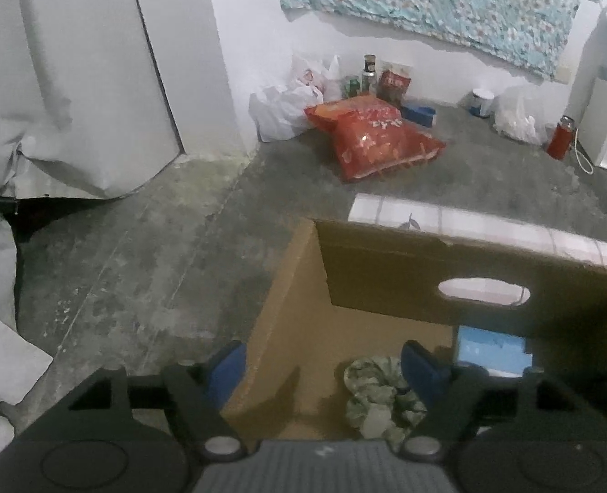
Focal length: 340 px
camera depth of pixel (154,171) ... 46.7 inches.
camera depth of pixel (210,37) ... 34.4 inches.
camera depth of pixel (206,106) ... 42.3 inches.
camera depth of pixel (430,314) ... 11.0 inches.
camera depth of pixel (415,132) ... 42.5 inches.
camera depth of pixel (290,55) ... 52.6 inches.
